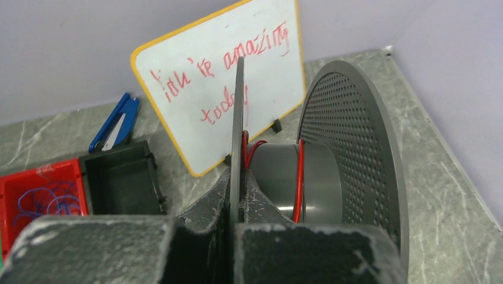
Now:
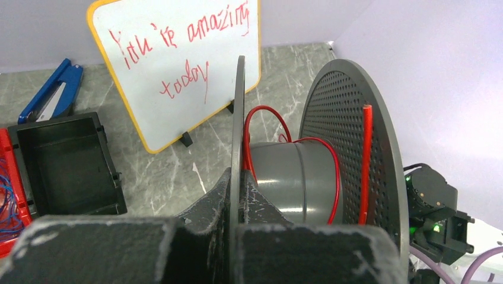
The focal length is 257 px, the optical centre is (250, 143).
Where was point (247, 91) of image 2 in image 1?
[291, 109]
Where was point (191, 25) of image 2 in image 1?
[227, 54]
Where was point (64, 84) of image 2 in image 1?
[124, 115]
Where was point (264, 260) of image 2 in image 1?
on the gripper
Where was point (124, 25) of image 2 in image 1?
[163, 64]
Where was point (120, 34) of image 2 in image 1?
[160, 72]
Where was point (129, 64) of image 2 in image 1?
[170, 97]
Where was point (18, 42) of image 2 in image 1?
[89, 83]
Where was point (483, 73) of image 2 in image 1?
out of view
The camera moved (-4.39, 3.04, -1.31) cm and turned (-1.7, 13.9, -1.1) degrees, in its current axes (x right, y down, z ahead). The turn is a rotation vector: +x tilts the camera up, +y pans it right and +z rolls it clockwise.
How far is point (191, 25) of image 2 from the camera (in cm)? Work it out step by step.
Same point in image 1: (227, 54)
Lens distortion: small
Corrected for the turn = (227, 54) rotated by (1.7, -13.9, 1.1) degrees = (163, 39)
Shift in x = 163 − 191 = -28 px
Pixels from centre = 163 − 250 = -87 px
Depth = (focal length × move right − pixels from centre × move ahead) ÷ shift = (257 × (-4.39) − (-87) × (-1.31)) ÷ (-28) = (-1128.23 − 113.97) ÷ (-28) = -1242.2 ÷ (-28) = 44.4 cm
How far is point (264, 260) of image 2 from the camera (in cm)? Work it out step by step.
Same point in image 1: it moves with the camera, so can't triangulate
Depth ≈ 3.1 cm
